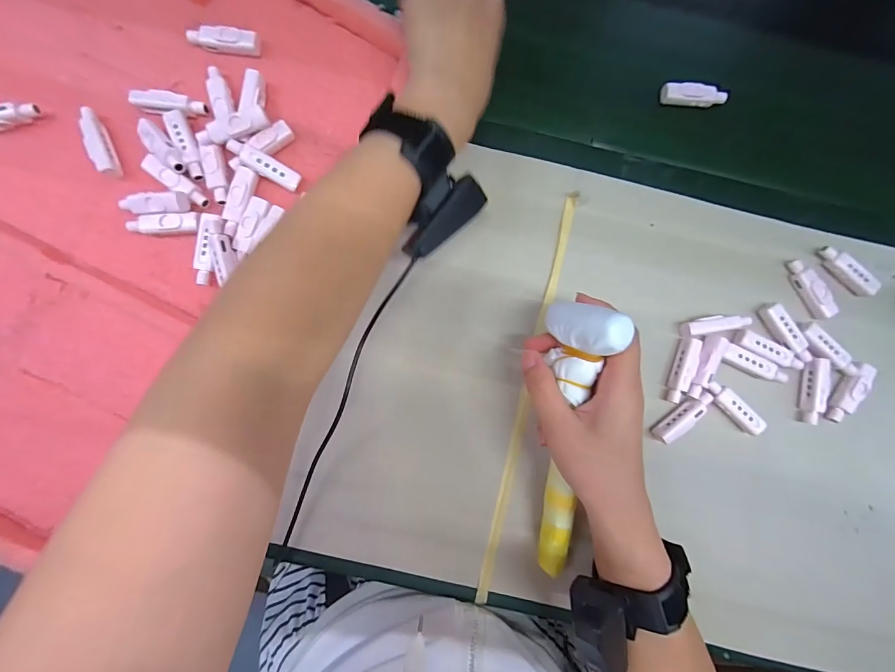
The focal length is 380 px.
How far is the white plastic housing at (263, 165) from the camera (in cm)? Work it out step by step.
Edges: (226, 145), (299, 184)
True size parallel to the image plane ≈ 6.6 cm
Size in pixels = sqrt((299 - 226)^2 + (184 - 145)^2) = 83 px
Distance = focal length * true size / size in pixels = 380 * 6.6 / 83 = 30.2 cm
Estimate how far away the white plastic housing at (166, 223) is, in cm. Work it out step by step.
Edges: (125, 227), (198, 222)
True size parallel to the image plane ≈ 6.0 cm
Size in pixels = sqrt((198 - 125)^2 + (227 - 222)^2) = 73 px
Distance = focal length * true size / size in pixels = 380 * 6.0 / 73 = 31.2 cm
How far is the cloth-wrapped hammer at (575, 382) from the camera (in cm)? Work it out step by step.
Edges: (562, 300), (555, 577)
True size parallel to the image plane ≈ 20.3 cm
Size in pixels = sqrt((562 - 555)^2 + (577 - 300)^2) = 277 px
Distance = focal length * true size / size in pixels = 380 * 20.3 / 277 = 27.8 cm
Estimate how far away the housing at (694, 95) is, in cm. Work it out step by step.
Edges: (659, 93), (728, 97)
True size parallel to the image plane ≈ 6.3 cm
Size in pixels = sqrt((728 - 659)^2 + (97 - 93)^2) = 69 px
Distance = focal length * true size / size in pixels = 380 * 6.3 / 69 = 34.7 cm
